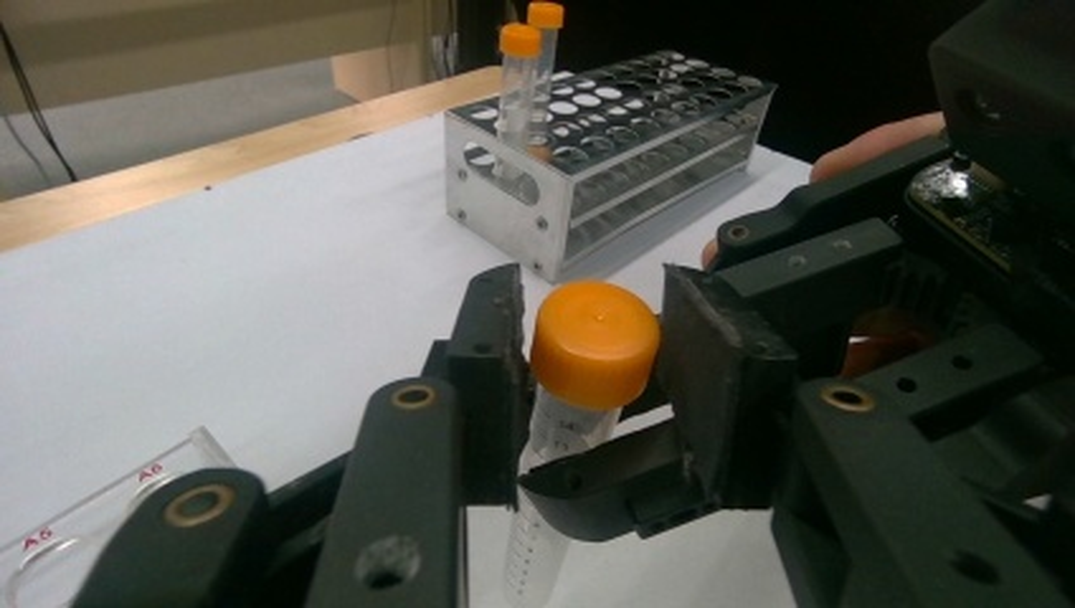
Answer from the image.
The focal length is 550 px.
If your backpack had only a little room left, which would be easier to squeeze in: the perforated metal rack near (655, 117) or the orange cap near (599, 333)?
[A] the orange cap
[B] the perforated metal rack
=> A
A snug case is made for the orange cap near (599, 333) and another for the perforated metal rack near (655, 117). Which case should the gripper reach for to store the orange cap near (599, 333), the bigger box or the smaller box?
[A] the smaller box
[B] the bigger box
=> A
